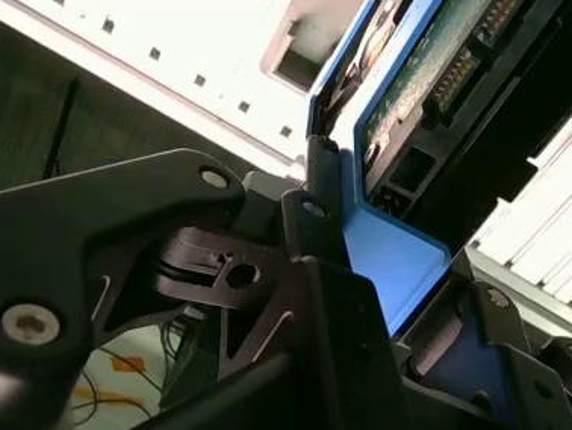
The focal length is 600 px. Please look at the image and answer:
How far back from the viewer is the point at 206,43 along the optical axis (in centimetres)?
48.1

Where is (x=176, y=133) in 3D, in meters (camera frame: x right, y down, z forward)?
(-0.251, -0.185, 1.418)

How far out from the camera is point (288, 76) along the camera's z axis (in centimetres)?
44.1

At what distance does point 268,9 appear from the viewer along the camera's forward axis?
1.517ft

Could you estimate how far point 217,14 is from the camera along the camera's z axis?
0.470 metres

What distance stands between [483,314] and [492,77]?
48 millimetres

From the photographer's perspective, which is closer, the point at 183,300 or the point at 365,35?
the point at 183,300

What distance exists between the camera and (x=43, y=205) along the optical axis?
3.47 inches

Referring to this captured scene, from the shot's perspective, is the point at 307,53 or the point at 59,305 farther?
the point at 307,53

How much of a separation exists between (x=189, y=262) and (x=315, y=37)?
1.244 feet

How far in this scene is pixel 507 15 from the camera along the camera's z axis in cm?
11.6

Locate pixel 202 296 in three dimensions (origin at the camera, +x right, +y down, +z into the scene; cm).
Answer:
(-1.5, 1.5, 11.0)

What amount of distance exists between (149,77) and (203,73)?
4.6cm

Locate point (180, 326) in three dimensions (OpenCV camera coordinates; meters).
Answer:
(-0.255, 0.273, 1.472)

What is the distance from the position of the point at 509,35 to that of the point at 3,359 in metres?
0.104

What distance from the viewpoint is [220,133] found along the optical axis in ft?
1.675

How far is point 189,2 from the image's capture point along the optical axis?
468 millimetres

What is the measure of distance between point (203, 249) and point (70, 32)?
442 millimetres

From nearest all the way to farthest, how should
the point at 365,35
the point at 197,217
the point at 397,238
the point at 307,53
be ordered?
the point at 197,217 → the point at 397,238 → the point at 365,35 → the point at 307,53

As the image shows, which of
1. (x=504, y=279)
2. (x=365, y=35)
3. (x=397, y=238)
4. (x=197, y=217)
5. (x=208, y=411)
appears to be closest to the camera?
(x=208, y=411)

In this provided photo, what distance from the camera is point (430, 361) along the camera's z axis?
0.127 metres

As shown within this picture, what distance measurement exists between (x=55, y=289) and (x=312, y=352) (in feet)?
0.112

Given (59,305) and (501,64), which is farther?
(501,64)
